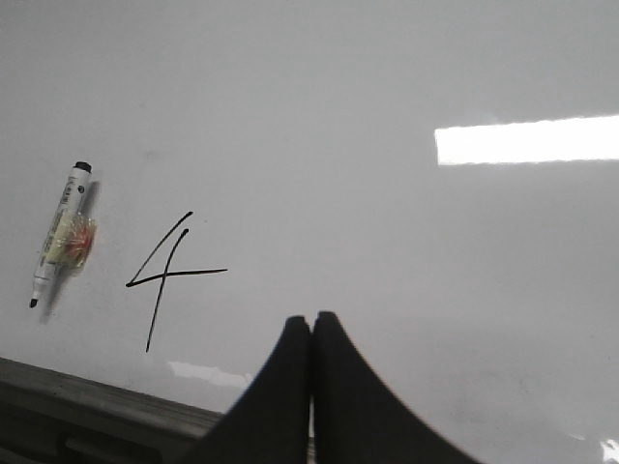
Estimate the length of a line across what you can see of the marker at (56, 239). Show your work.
Real span ≈ 13.2 cm
Edges: (34, 306), (84, 162)
Apparent span = sqrt((84 - 34)^2 + (306 - 162)^2) = 152 px
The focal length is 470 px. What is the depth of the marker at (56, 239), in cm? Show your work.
Depth = focal length * real span / apparent span = 470 * 13.2 / 152 = 40.8 cm
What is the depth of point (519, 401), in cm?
25.5
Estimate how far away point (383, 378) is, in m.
0.287
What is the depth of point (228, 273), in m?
0.357
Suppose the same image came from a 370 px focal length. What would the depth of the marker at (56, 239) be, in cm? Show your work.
Depth = focal length * real span / apparent span = 370 * 13.2 / 152 = 32.1 cm
